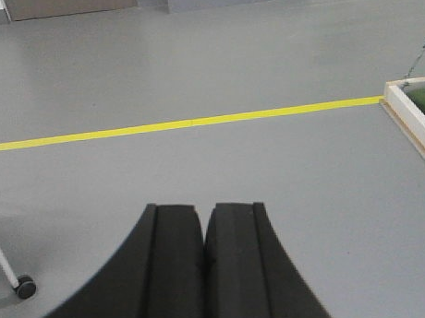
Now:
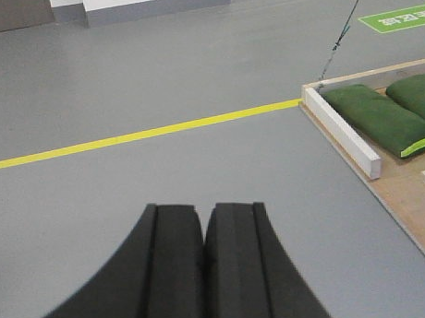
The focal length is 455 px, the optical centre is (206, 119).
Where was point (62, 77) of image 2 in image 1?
[142, 59]
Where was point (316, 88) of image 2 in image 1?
[400, 86]
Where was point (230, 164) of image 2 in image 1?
[304, 156]
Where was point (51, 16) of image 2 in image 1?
[134, 0]
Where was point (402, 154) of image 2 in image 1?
out of view
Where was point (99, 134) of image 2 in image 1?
[175, 115]
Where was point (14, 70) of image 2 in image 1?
[98, 50]
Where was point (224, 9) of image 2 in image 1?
[304, 1]
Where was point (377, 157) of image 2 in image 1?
out of view
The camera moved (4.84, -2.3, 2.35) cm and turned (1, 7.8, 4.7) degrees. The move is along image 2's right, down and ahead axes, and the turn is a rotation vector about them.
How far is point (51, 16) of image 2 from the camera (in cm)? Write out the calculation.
Same point in image 1: (134, 0)
Lens distortion: small
Corrected for the turn = (134, 0) rotated by (-1, -7.8, -4.7) degrees = (60, 14)
Shift in x = 60 - 51 = 9 px, too small to triangulate
Depth by eye ≈ 318.2 cm
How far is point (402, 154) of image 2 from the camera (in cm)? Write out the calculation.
Same point in image 1: out of view, so can't triangulate
Depth by eye ≈ 143.3 cm
